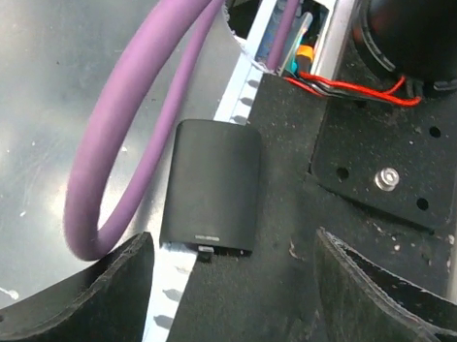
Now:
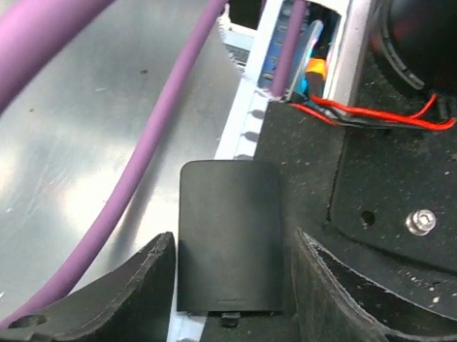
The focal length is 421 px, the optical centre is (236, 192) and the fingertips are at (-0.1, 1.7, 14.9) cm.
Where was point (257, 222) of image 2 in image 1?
[239, 174]
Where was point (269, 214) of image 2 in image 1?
[250, 169]
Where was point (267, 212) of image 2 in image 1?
[249, 167]
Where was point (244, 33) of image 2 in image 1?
[245, 17]
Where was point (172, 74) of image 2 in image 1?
[184, 53]
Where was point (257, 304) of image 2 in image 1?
[230, 242]
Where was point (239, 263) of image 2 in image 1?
[219, 204]
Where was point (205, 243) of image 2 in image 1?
[191, 186]
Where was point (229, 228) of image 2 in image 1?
[215, 176]
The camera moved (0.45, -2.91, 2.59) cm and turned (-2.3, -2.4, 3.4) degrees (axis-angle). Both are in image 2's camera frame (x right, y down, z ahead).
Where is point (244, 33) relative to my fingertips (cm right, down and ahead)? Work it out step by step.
Same point in image 1: (245, 17)
Lens distortion: small
With the camera's turn undone = (245, 17) rotated by (2.3, 2.4, -3.4) degrees = (252, -4)
Parallax in y = -4 − 33 = -37 px
Pixels from centre = -4 − 192 = -196 px
Depth = (focal length × move down − pixels from centre × move ahead) ÷ parallax = (421 × (-2.91) − (-196) × 2.59) ÷ (-37) = (-1225.11 − (-507.64)) ÷ (-37) = -717.47 ÷ (-37) = 19.4 cm
Right of the camera = (x − centre x) × depth ÷ focal length = (244 − 236) × 19.4 ÷ 421 = 0.4 cm
Down from the camera = (y − centre y) × depth ÷ focal length = (33 − 192) × 19.4 ÷ 421 = -7.3 cm
From the fingertips = (right, down, depth) − fingertips = (0.4, -7.3, 19.4) − (-0.1, 1.7, 14.9) = (0.5, -9.0, 4.5) cm
Between the fingers? no
